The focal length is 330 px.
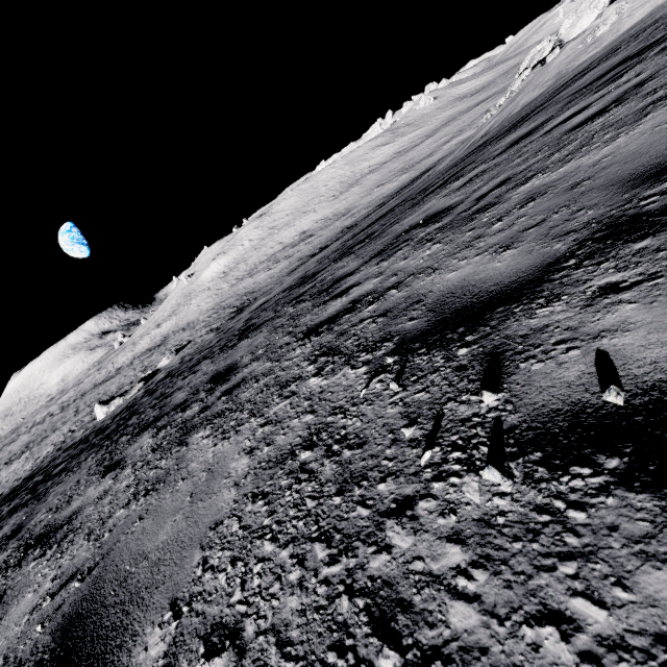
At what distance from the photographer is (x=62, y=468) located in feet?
31.2

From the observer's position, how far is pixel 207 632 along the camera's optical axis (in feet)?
3.86

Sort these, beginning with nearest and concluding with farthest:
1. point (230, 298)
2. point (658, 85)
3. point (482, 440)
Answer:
1. point (482, 440)
2. point (658, 85)
3. point (230, 298)

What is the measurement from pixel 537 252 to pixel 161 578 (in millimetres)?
2697

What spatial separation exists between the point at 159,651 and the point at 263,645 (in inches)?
21.9

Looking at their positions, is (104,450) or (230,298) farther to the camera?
(230,298)

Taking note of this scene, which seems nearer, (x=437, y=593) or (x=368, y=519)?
(x=437, y=593)

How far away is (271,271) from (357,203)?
14888mm

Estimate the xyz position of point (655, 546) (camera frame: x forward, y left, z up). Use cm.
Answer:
(65, -63, -42)

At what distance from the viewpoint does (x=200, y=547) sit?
165 cm

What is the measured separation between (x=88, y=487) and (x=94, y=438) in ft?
28.3

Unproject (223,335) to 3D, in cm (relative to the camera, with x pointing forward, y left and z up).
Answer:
(1469, 484, -7)

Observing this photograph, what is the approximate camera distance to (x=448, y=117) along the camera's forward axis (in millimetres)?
59938

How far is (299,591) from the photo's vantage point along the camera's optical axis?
3.54 ft

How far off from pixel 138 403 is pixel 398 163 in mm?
50464

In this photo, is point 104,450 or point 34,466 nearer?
point 104,450

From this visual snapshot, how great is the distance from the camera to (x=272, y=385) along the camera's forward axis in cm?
318

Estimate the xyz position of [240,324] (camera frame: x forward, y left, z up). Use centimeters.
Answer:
(1319, 369, 35)

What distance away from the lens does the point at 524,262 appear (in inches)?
78.8

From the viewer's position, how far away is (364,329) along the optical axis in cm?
283

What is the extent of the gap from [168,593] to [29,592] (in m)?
2.20

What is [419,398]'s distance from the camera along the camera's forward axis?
1532mm

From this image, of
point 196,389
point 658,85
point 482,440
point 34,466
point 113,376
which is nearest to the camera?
point 482,440
